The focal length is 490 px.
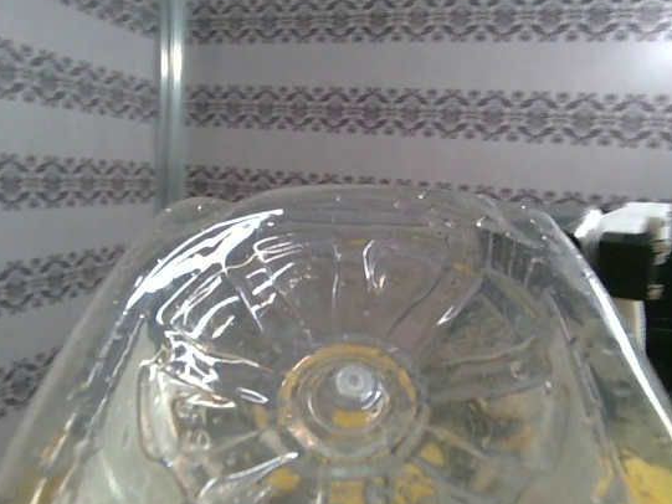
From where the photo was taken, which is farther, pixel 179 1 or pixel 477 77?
pixel 179 1

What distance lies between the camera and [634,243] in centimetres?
15.8

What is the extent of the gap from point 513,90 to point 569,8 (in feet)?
0.398

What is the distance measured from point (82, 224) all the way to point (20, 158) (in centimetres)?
12.9

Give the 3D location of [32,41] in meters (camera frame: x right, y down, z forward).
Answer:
(-0.379, -0.263, 0.616)

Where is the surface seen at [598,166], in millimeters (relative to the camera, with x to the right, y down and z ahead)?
(357, -116, 658)

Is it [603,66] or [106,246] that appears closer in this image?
[603,66]

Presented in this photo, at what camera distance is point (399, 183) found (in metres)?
0.745

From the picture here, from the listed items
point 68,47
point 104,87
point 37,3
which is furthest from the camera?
point 104,87

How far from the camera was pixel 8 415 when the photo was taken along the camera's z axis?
2.090ft

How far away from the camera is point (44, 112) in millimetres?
641

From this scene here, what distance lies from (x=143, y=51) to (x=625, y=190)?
29.63 inches

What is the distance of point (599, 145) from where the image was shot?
65.4 cm

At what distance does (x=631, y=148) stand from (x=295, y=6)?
1.736 ft

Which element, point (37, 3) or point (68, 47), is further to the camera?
point (68, 47)

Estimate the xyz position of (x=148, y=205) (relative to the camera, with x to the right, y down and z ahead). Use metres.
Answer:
(-0.322, -0.080, 0.843)

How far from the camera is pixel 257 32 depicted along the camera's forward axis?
78.3cm

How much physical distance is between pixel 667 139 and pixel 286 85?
0.546 m

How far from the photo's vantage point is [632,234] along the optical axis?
160mm

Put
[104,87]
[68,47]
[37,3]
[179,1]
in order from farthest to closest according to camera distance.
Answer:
[179,1] > [104,87] > [68,47] > [37,3]

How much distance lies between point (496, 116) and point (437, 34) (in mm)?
144

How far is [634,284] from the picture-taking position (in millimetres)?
162

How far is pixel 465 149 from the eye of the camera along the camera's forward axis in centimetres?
70.8
